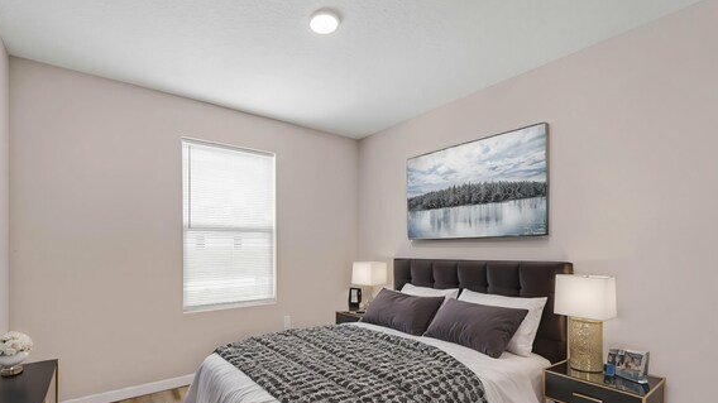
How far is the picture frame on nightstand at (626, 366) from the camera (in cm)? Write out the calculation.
Endpoints: (605, 365), (648, 365)
Physical size ≈ 26.0 cm
Size in pixels = 648 - 605 = 43 px
Focal length ≈ 360 px
Depth = focal length × physical size / size in pixels = 360 × 26.0 / 43 = 217.7 cm
